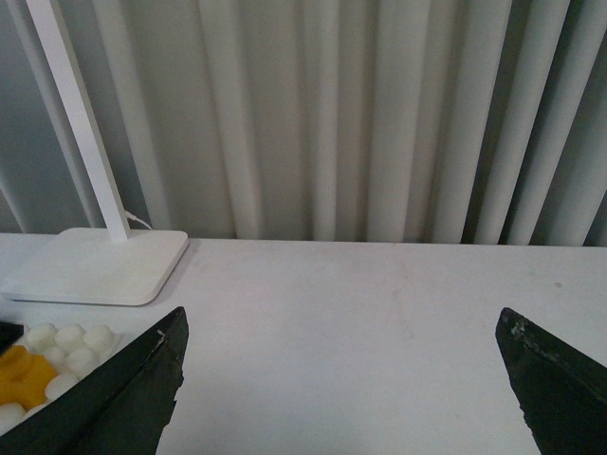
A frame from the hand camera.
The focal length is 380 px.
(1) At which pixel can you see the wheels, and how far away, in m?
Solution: No wheels in view
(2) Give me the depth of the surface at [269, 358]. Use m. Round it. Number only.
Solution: 0.40
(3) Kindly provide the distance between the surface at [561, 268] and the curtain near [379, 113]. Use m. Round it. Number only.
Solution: 0.34
